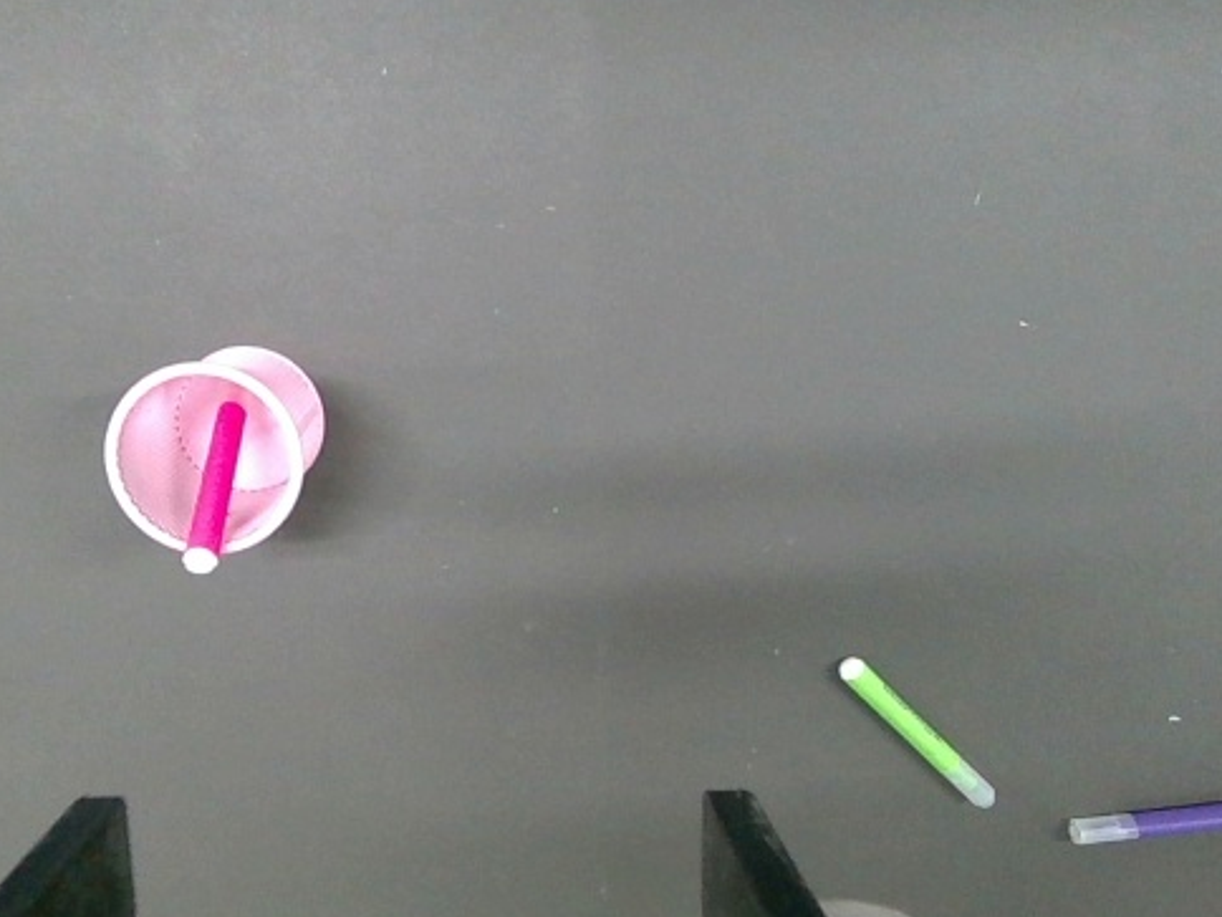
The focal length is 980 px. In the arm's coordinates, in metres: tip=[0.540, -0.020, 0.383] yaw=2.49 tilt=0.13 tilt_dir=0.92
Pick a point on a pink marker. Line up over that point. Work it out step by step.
Pink marker: at (208, 529)
Where the gripper would land: (463, 446)
Offset right in the picture ≈ -0.114 m
Offset up in the picture ≈ -0.017 m
Picture right, in the arm's axes = (cos(yaw), sin(yaw)) = (cos(2.49), sin(2.49)) = (-0.795, 0.606)
Picture up, in the arm's axes = (-sin(yaw), cos(yaw)) = (-0.606, -0.795)
Move = offset right × picture right + offset up × picture up = -0.114 × (-0.795, 0.606) + (-0.017) × (-0.606, -0.795) = (0.101, -0.056) m
Goal = tip + move = (0.540, -0.020) + (0.101, -0.056) = (0.641, -0.076) m
Distance to move = √(0.101² + (-0.056)²) = 0.115 m
Lined up to begin with (within 0.02 m)? 0.115 ≥ 0.02, so no
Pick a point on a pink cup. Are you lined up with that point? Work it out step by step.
Pink cup: at (157, 440)
Where the gripper would land: (463, 446)
Offset right in the picture ≈ -0.155 m
Offset up in the picture ≈ 0.014 m
Picture right, in the arm's axes = (cos(yaw), sin(yaw)) = (cos(2.49), sin(2.49)) = (-0.795, 0.606)
Picture up, in the arm's axes = (-sin(yaw), cos(yaw)) = (-0.606, -0.795)
Move = offset right × picture right + offset up × picture up = -0.155 × (-0.795, 0.606) + 0.014 × (-0.606, -0.795) = (0.115, -0.105) m
Goal = tip + move = (0.540, -0.020) + (0.115, -0.105) = (0.655, -0.125) m
Distance to move = √(0.115² + (-0.105)²) = 0.156 m
Lined up (within 0.02 m)? 0.156 ≥ 0.02, so no
